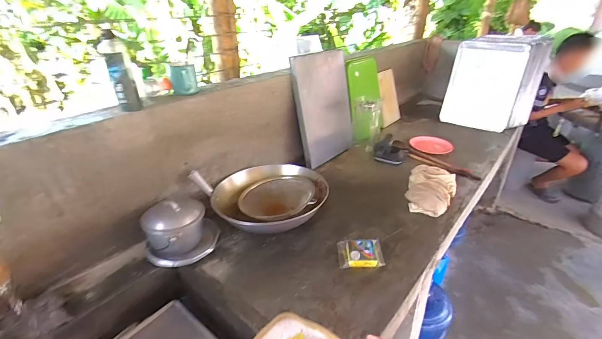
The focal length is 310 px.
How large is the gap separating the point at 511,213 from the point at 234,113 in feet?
6.335

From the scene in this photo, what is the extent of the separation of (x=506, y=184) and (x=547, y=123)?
1.422 ft

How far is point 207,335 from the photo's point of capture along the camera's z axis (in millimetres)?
757

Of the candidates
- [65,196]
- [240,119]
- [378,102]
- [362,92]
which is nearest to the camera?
[65,196]

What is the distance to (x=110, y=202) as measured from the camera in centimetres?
81.4

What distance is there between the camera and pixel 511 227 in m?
1.856

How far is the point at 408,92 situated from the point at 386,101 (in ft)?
1.496

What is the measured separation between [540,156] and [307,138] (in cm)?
166.7

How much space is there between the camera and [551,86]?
1.808 metres

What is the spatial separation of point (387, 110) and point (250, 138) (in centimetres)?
84.9

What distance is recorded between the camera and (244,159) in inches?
43.56

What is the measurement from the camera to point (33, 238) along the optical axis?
0.706 m

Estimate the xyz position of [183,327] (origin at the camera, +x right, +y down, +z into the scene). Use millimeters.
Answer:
(-292, 394, 769)

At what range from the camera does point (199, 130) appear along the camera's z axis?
93.7cm

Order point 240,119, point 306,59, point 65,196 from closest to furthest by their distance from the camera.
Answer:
point 65,196 → point 240,119 → point 306,59

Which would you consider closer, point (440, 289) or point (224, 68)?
point (224, 68)

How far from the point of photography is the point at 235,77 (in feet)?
3.598

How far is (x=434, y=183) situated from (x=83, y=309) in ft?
3.504

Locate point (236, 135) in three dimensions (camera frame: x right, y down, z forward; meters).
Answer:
(-0.219, -0.114, 1.044)

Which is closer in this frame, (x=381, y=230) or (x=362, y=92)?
(x=381, y=230)

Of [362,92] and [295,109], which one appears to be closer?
[295,109]

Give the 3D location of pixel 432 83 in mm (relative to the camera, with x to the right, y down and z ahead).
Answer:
(792, -517, 1859)

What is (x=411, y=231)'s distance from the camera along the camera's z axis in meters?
0.945
